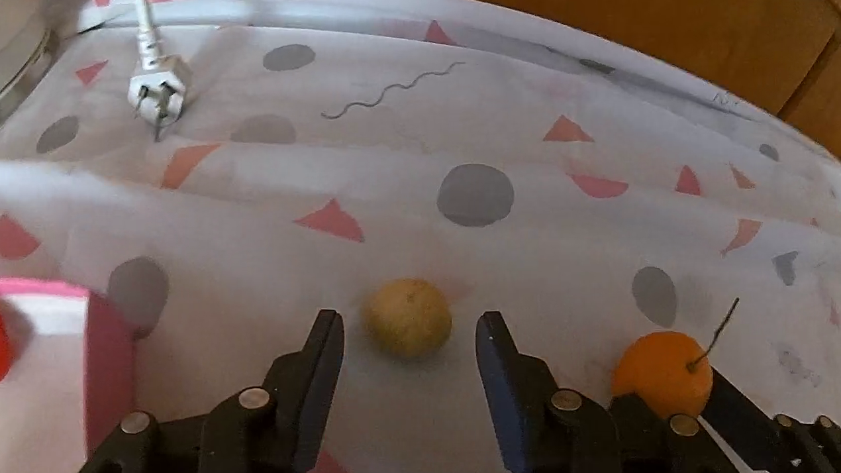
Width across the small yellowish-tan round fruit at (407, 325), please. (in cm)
Somewhere near 2.8 cm.
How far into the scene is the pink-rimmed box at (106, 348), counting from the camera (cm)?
9.1 cm.
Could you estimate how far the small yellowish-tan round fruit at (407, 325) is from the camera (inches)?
Maybe 4.7 in.
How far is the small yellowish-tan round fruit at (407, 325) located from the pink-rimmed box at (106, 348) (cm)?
9.4 cm
